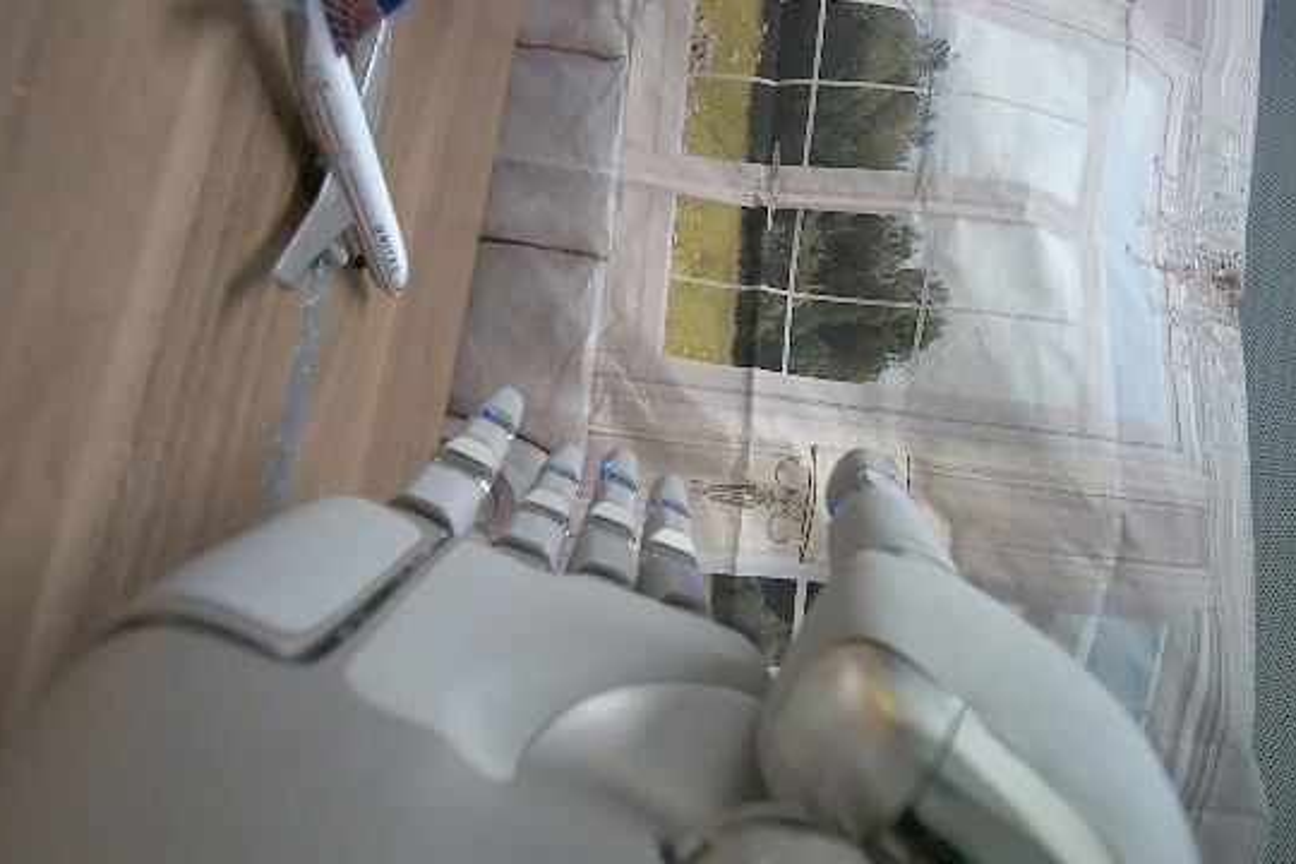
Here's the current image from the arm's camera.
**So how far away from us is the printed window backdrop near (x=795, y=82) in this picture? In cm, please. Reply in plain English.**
From the viewpoint of this photo, the printed window backdrop near (x=795, y=82) is 53.4 centimetres away.

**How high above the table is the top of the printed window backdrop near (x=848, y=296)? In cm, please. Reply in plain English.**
Measured up from the table, the highest point of the printed window backdrop near (x=848, y=296) is at 43.5 centimetres.

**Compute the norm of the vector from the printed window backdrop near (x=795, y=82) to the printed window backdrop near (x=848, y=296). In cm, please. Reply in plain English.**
From the printed window backdrop near (x=795, y=82) to the printed window backdrop near (x=848, y=296) it is 20.4 centimetres.

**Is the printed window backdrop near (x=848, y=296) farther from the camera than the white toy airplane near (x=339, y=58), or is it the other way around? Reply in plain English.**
From the camera's viewpoint, the farther of the printed window backdrop near (x=848, y=296) and the white toy airplane near (x=339, y=58) is the printed window backdrop.

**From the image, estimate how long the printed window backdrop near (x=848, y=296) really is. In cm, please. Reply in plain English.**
The real-world length of the printed window backdrop near (x=848, y=296) comes to approximately 27.5 centimetres.

